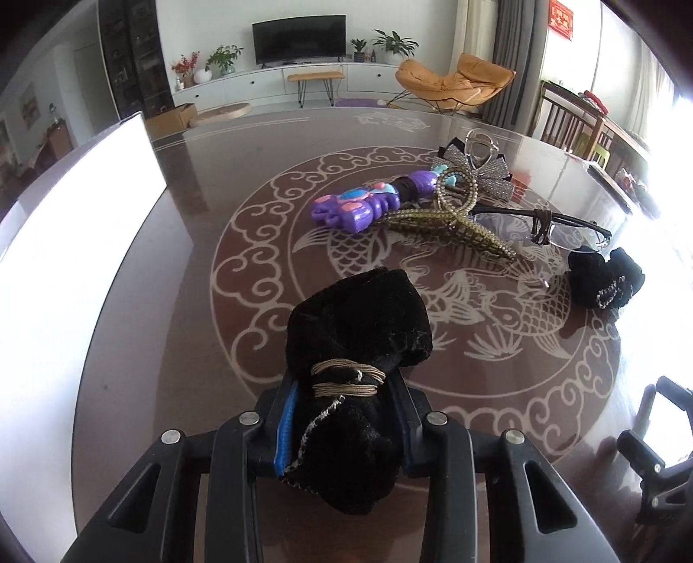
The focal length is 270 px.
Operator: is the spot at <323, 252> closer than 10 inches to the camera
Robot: Yes.
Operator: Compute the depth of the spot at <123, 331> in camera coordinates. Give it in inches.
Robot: 5.7
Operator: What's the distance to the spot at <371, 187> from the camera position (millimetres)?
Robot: 180
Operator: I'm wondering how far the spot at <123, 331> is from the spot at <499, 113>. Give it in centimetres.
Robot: 279.6
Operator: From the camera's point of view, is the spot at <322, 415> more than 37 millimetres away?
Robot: Yes.
